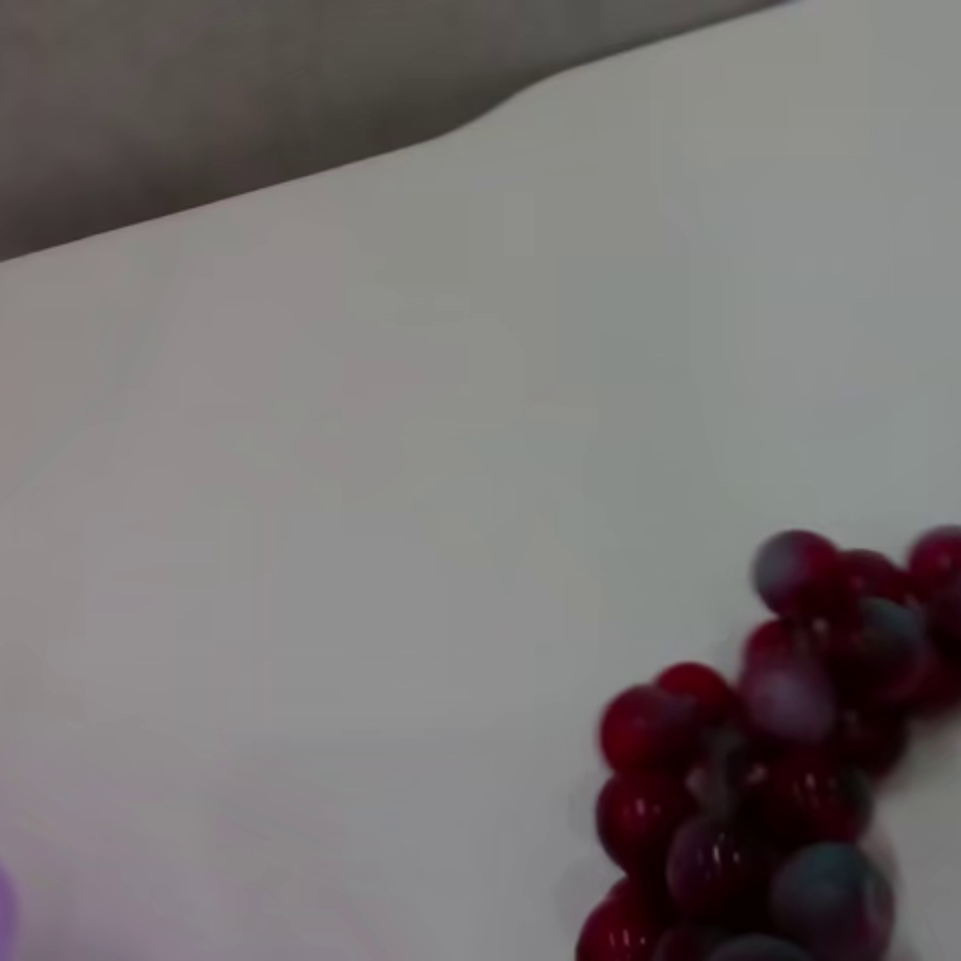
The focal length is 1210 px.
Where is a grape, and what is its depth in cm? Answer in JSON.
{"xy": [797, 561], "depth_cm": 26.0}
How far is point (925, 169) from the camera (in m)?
0.393
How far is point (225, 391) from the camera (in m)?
0.436
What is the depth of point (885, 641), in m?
0.244
